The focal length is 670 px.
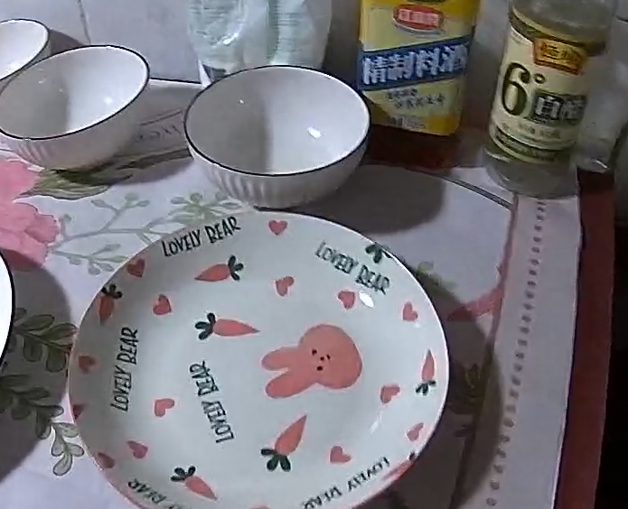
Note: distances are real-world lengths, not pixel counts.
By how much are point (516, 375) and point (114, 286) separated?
0.234 meters

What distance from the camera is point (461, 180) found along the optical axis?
0.466 metres

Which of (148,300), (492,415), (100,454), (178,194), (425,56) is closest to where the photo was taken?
(100,454)

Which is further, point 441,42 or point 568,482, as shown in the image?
point 441,42

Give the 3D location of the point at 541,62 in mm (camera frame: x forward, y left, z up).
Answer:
(390, -139, 123)

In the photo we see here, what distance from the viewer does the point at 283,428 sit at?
33.8cm

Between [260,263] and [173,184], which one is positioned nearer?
[260,263]

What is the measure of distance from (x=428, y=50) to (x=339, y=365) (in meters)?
0.207

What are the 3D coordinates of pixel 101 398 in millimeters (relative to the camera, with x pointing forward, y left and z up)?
(333, 111, -73)

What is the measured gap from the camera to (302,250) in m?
0.401

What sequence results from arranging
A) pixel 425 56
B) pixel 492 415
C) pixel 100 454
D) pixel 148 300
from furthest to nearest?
pixel 425 56
pixel 148 300
pixel 492 415
pixel 100 454

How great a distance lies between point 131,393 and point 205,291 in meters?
0.078

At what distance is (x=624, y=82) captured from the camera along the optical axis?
1.439ft

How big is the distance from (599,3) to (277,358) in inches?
11.32

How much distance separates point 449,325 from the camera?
39.1 cm

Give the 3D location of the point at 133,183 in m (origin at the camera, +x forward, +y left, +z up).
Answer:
(0.473, 0.128, 0.054)

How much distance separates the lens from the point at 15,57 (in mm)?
543

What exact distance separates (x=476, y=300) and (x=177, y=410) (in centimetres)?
19.0

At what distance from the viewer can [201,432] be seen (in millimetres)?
335

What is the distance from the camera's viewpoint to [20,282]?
0.414 metres

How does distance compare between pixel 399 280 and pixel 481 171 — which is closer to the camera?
pixel 399 280

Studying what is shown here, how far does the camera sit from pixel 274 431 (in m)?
0.337

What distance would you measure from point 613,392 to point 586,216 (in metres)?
0.134
